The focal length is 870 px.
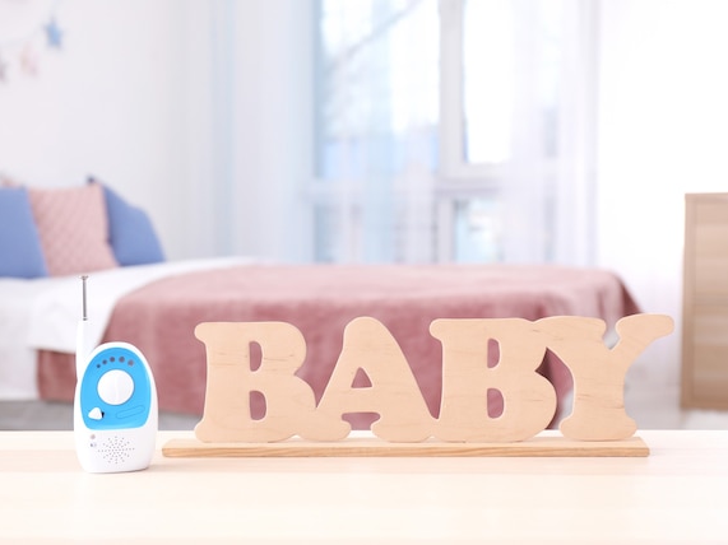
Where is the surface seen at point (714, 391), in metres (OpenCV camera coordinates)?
(1.26, 0.43, 3.15)

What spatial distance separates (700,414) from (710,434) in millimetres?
2258

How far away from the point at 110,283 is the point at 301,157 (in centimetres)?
205

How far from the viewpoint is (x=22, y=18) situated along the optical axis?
10.6ft

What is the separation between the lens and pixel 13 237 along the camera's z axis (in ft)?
8.60

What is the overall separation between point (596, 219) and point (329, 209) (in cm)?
127

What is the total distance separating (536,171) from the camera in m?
3.79

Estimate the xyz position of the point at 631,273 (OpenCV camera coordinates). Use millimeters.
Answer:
(1096, 3, 3591)

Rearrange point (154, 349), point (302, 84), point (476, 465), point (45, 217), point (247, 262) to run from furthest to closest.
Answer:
point (302, 84) > point (247, 262) > point (45, 217) > point (154, 349) > point (476, 465)

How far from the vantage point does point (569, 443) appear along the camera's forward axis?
86 centimetres

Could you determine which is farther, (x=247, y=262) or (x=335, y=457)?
(x=247, y=262)

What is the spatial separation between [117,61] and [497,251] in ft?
6.31

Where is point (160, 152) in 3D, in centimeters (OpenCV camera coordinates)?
(-99, -59, 423)

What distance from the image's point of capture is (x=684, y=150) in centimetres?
348

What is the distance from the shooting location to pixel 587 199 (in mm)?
3706

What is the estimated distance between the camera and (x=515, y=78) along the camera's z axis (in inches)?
150

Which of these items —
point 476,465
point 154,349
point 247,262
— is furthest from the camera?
point 247,262

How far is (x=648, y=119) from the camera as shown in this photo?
3.54m

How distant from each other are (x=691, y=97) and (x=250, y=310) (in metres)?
2.25

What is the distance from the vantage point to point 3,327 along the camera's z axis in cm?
222

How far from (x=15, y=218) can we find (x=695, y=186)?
2.52 m

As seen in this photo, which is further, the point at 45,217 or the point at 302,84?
the point at 302,84
